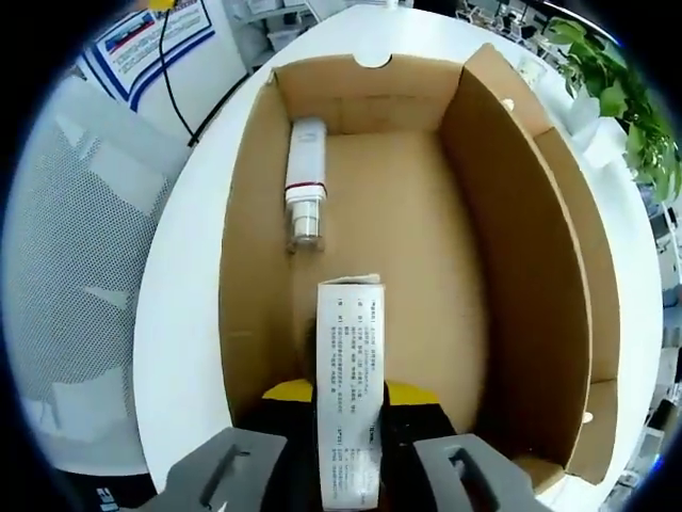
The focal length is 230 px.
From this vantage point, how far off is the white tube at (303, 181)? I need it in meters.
0.143
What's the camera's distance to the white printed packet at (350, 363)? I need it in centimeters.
8.5
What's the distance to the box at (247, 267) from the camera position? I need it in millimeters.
89
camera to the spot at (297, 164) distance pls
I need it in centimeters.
14.6
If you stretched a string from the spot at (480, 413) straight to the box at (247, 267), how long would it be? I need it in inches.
7.3
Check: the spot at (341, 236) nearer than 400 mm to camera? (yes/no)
Yes.
